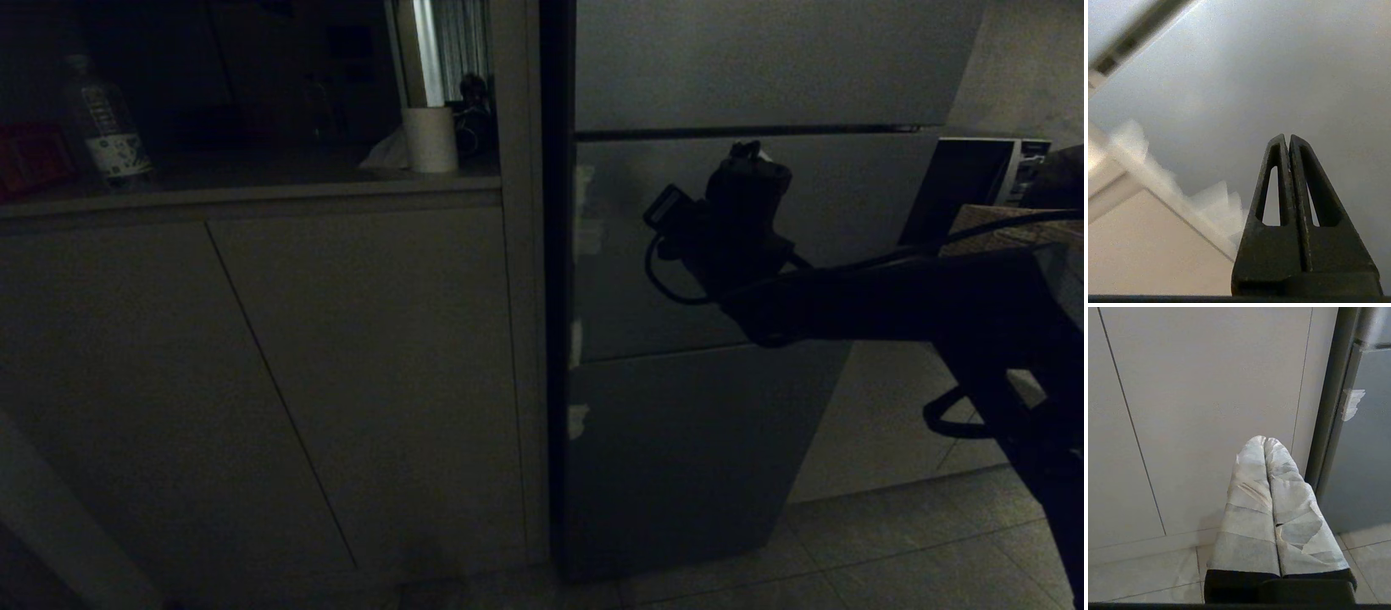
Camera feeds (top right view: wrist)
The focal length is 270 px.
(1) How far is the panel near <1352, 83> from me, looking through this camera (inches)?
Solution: 8.6 in.
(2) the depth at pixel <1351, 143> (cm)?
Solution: 24.3 cm.
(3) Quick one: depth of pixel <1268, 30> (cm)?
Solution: 20.2 cm.
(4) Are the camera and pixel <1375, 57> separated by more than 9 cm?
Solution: Yes.
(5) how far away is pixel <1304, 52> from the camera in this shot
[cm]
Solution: 21.0 cm.
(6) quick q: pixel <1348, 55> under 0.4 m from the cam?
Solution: Yes.
